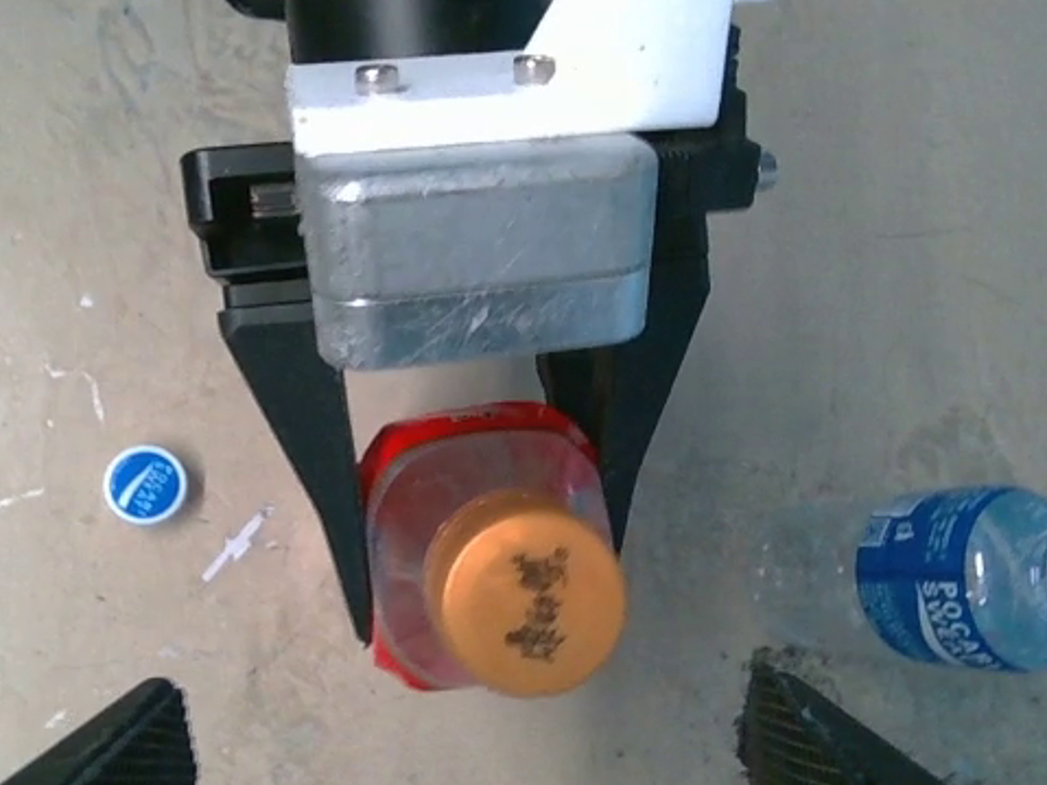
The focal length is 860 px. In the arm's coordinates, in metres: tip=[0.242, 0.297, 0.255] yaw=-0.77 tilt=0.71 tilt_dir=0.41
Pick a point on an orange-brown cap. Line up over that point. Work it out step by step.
Orange-brown cap: at (523, 578)
Spot straight below the gripper: (269, 614)
Gap right in the image ≈ 0.018 m
Gap up in the image ≈ 0.015 m
Image right, in the arm's axes = (cos(yaw), sin(yaw)) = (cos(-0.77), sin(-0.77)) = (0.718, -0.696)
Image up, in the arm's axes = (-sin(yaw), cos(yaw)) = (0.696, 0.718)
Move = gap right × image right + gap up × image up = 0.018 × (0.718, -0.696) + 0.015 × (0.696, 0.718) = (0.023, -0.002) m
Goal = tip + move = (0.242, 0.297) + (0.023, -0.002) = (0.265, 0.295) m
Length of the move = √(0.023² + (-0.002)²) = 0.023 m
Lined up before the move (within 0.02 m)? 0.023 ≥ 0.02, so no
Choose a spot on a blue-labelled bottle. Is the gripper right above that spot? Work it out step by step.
Blue-labelled bottle: at (984, 578)
Spot straight below the gripper: (269, 614)
Gap right in the image ≈ 0.218 m
Gap up in the image ≈ 0.012 m
Image right, in the arm's axes = (cos(yaw), sin(yaw)) = (cos(-0.77), sin(-0.77)) = (0.718, -0.696)
Image up, in the arm's axes = (-sin(yaw), cos(yaw)) = (0.696, 0.718)
Move = gap right × image right + gap up × image up = 0.218 × (0.718, -0.696) + 0.012 × (0.696, 0.718) = (0.165, -0.143) m
Goal = tip + move = (0.242, 0.297) + (0.165, -0.143) = (0.407, 0.154) m
Length of the move = √(0.165² + (-0.143)²) = 0.218 m
Lined up (within 0.02 m)? 0.218 ≥ 0.02, so no
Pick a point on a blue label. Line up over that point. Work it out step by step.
Blue label: at (912, 556)
Spot straight below the gripper: (269, 614)
Gap right in the image ≈ 0.210 m
Gap up in the image ≈ 0.019 m
Image right, in the arm's axes = (cos(yaw), sin(yaw)) = (cos(-0.77), sin(-0.77)) = (0.718, -0.696)
Image up, in the arm's axes = (-sin(yaw), cos(yaw)) = (0.696, 0.718)
Move = gap right × image right + gap up × image up = 0.210 × (0.718, -0.696) + 0.019 × (0.696, 0.718) = (0.164, -0.133) m
Goal = tip + move = (0.242, 0.297) + (0.164, -0.133) = (0.406, 0.164) m
Length of the move = √(0.164² + (-0.133)²) = 0.211 m
Lined up before the move (within 0.02 m)? 0.211 ≥ 0.02, so no
